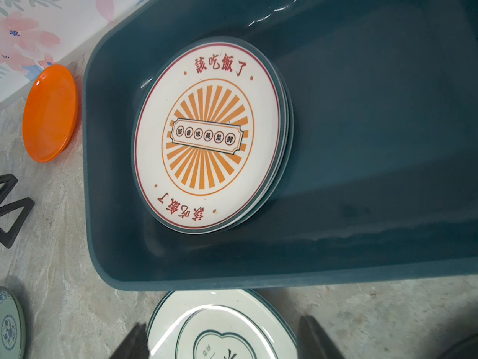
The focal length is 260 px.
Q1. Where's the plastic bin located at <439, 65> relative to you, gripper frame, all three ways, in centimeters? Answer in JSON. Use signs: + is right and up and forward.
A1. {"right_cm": 16.3, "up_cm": 8.1, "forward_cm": 14.9}

